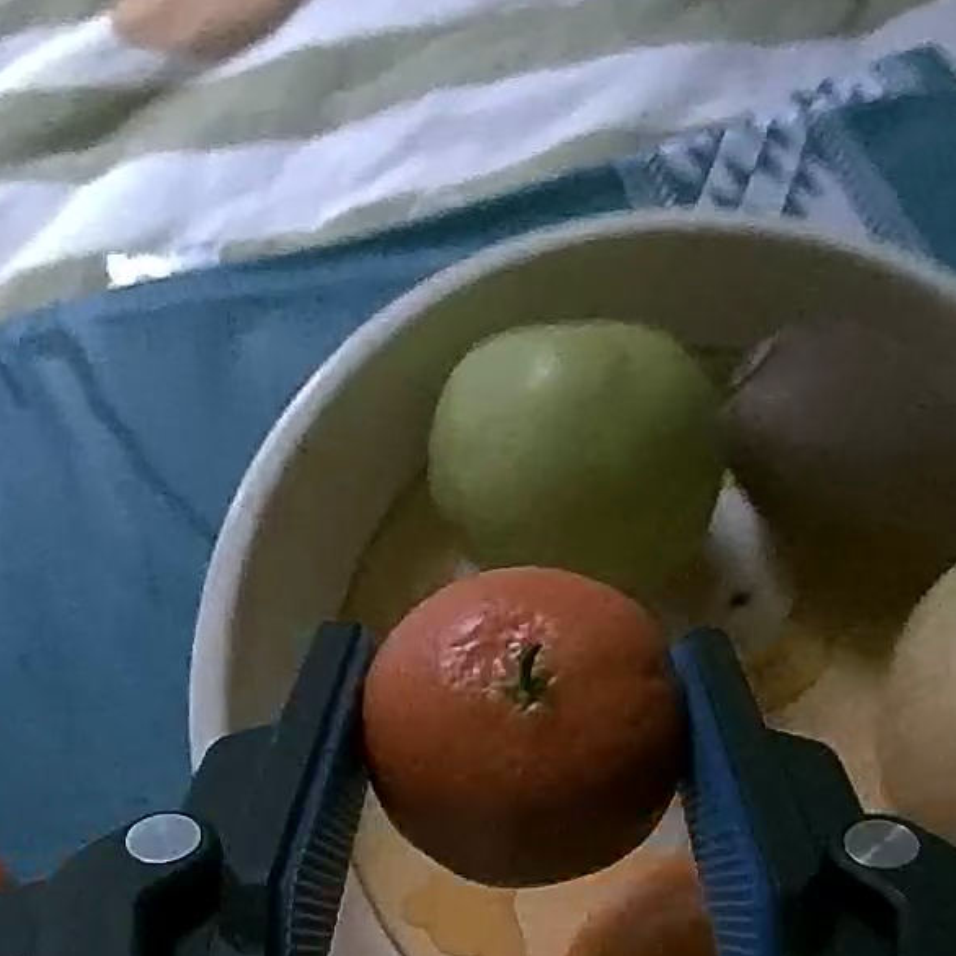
What's the distance from my viewpoint to the white bowl? No need to be exact. Answer in a sentence. Answer: The white bowl lies at roughly 216 mm from the camera.
What's the distance from my viewpoint to the small orange @ (517,712)? No need to be exact. Answer in a sentence. Answer: The small orange @ (517,712) lies at roughly 97 mm from the camera.
Let's figure out how wide the small orange @ (517,712) is. No need to be exact. Answer in a sentence. Answer: The small orange @ (517,712) is approximately 33 mm in width.
